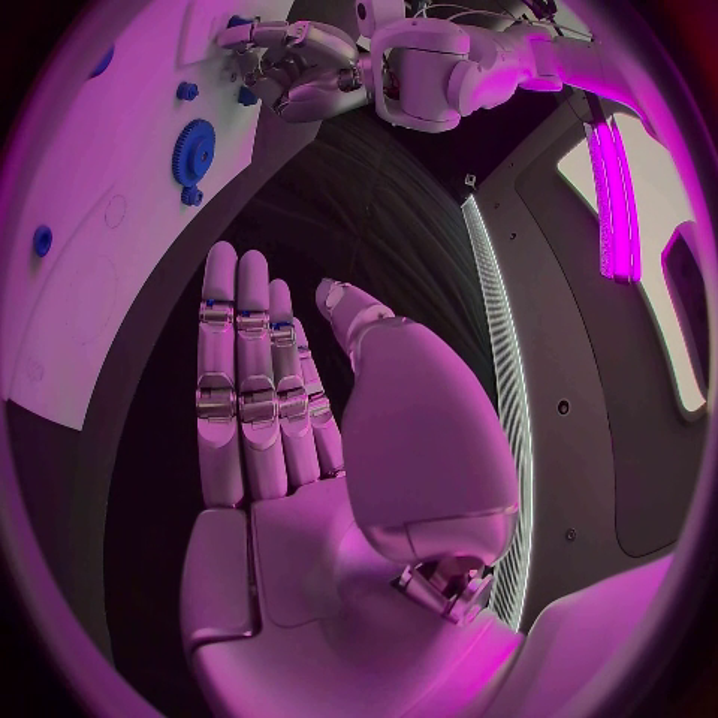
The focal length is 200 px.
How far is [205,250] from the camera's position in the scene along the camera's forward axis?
0.280m

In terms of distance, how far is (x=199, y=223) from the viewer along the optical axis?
0.223m

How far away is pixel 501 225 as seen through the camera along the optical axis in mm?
1722

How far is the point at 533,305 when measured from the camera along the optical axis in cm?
123.1

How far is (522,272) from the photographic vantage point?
4.542 ft

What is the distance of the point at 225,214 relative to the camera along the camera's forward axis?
0.292 m

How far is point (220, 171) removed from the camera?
20.2cm

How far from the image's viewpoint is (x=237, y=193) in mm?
293
